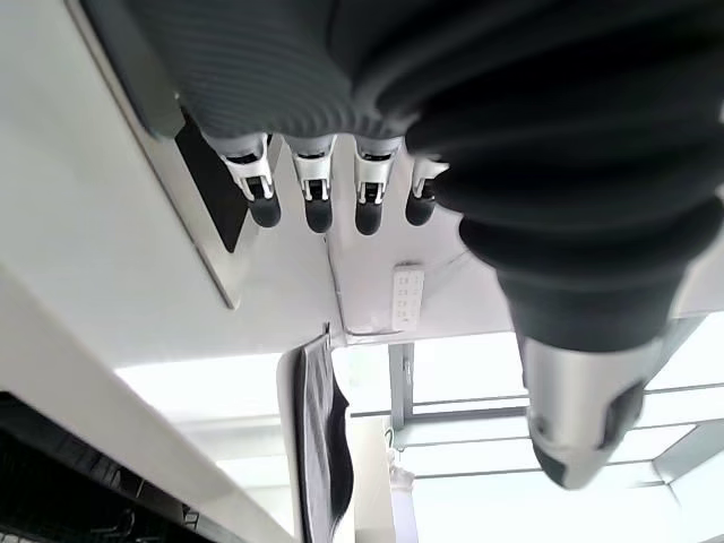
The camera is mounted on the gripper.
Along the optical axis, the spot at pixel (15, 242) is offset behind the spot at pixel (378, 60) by 0.021 metres.
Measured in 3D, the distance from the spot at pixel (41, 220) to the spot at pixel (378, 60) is 0.084 metres.
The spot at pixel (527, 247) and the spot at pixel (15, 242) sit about 0.106 metres from each other.
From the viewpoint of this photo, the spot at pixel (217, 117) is 0.081 metres away.
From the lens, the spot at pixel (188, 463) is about 0.154 metres away.
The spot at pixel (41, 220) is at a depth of 0.082 metres.
